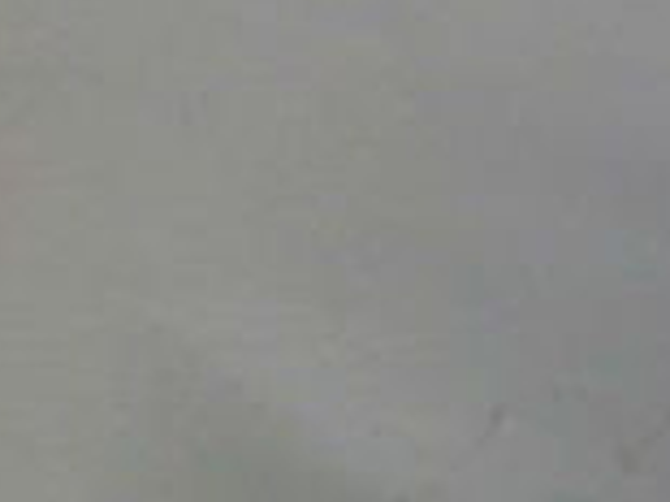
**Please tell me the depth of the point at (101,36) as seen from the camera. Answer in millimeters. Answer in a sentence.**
The point at (101,36) has a depth from the camera of 215 millimeters.

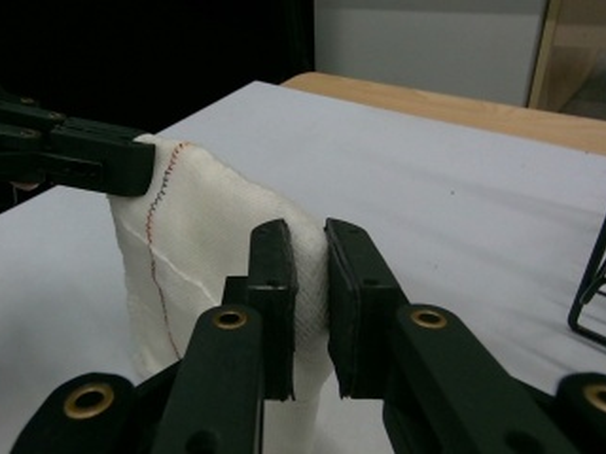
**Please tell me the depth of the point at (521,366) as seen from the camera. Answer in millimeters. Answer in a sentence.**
The point at (521,366) has a depth from the camera of 215 millimeters.

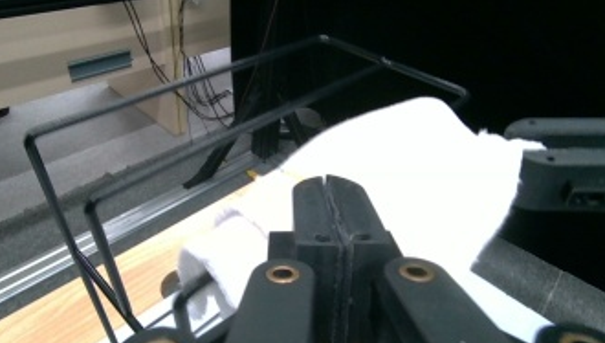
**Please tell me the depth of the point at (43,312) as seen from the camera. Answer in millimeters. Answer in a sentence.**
The point at (43,312) has a depth from the camera of 378 millimeters.

